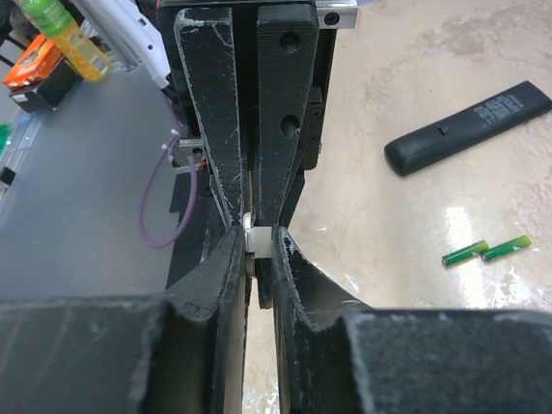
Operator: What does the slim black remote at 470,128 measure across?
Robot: about 1.7 in
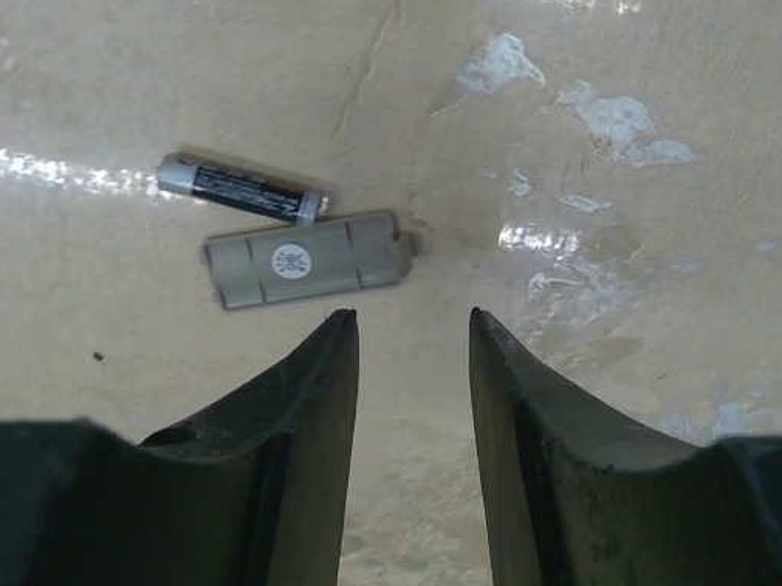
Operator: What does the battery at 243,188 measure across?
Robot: about 0.4 in
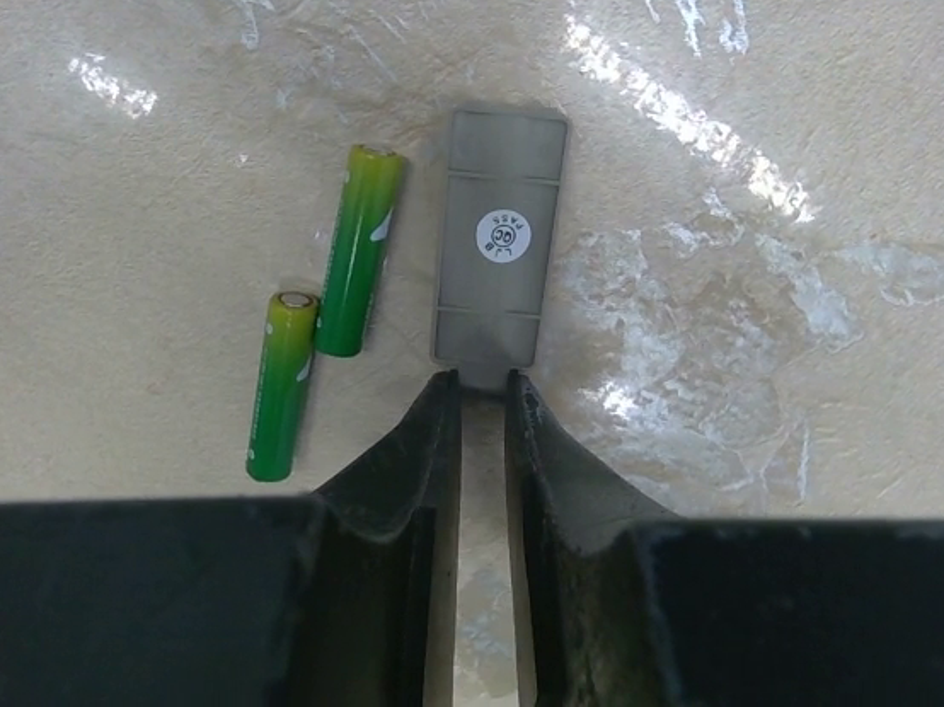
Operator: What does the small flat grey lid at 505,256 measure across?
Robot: about 0.9 in
